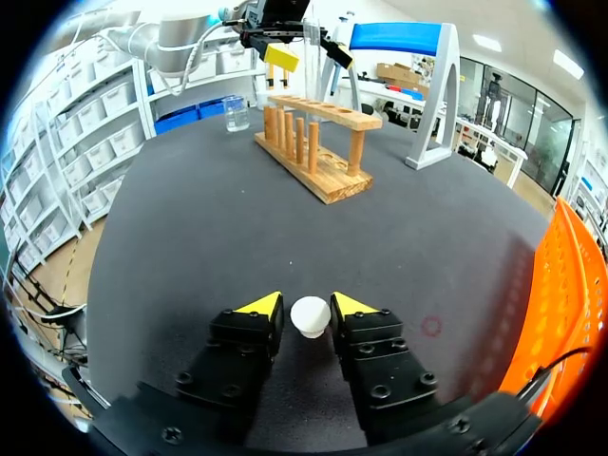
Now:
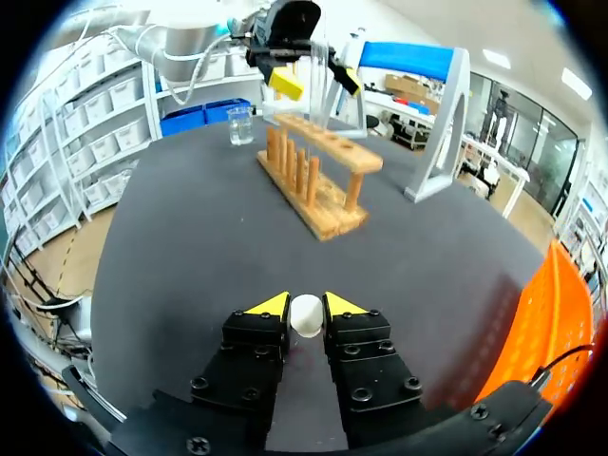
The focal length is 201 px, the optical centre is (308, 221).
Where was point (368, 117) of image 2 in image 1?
[362, 104]
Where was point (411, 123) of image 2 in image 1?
[406, 109]
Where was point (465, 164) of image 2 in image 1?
[461, 148]
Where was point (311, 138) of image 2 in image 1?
[308, 107]
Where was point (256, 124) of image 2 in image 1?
[252, 112]
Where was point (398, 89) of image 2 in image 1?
[390, 77]
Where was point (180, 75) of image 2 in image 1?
[174, 66]
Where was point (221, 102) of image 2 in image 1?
[214, 100]
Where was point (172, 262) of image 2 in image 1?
[171, 239]
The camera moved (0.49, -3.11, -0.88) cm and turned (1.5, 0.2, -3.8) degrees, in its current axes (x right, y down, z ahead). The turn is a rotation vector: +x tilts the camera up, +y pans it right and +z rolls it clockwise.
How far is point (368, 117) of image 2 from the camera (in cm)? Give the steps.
In image 1: (362, 104)
Lens distortion: too large to triangulate
Depth by eye ~ 174.1 cm
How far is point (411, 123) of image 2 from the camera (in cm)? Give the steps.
In image 1: (406, 109)
Lens distortion: too large to triangulate
Depth by eye ~ 274.8 cm
